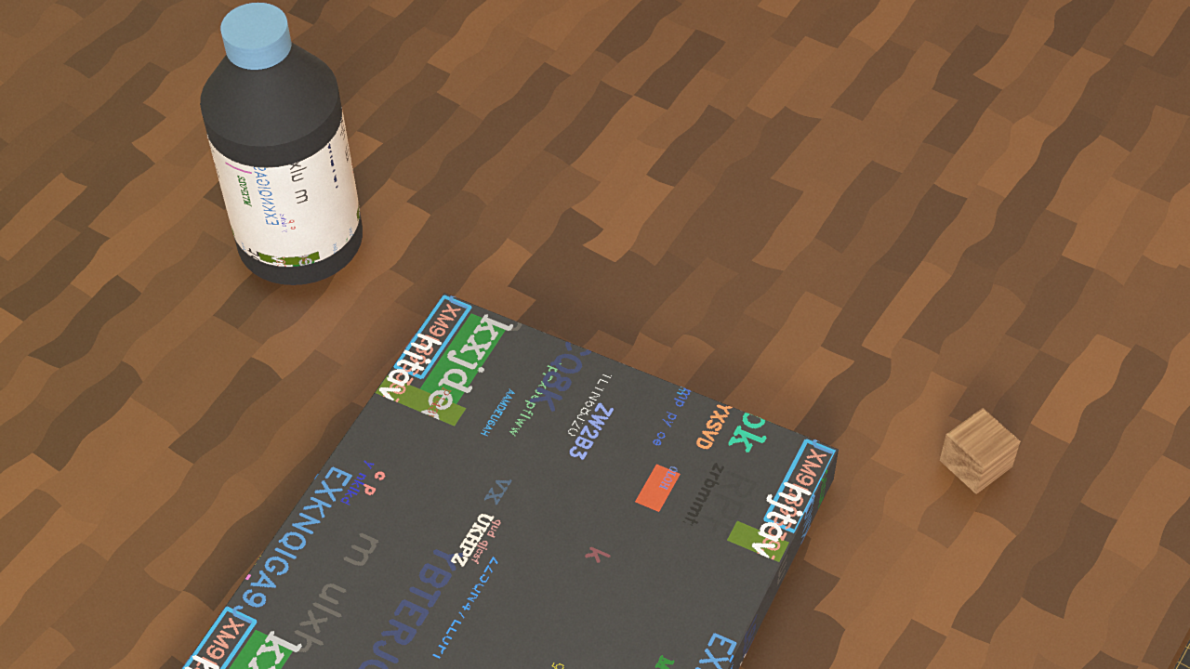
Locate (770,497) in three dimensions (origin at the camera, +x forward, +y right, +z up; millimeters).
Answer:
(825, 78, -73)

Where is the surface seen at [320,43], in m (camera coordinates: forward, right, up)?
(1.040, -0.154, 0.164)

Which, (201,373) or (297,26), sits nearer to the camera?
(201,373)

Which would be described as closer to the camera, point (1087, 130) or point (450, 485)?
point (450, 485)

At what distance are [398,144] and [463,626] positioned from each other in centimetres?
30.9

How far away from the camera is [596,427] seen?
0.849 m

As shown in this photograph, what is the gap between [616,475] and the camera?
833mm

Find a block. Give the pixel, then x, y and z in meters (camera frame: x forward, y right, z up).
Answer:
[979,451], at (0.842, 0.175, -0.053)

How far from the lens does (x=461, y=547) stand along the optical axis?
81.2 cm

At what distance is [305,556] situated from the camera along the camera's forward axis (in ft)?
2.658

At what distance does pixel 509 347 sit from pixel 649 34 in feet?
0.821

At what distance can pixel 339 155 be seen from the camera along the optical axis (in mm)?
890

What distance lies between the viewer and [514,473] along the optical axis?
2.738ft

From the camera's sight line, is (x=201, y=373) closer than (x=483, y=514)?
No

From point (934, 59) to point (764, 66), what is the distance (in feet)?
0.310

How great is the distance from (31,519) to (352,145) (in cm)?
26.7

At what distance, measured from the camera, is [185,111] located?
101.0 cm

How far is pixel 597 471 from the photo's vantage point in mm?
834
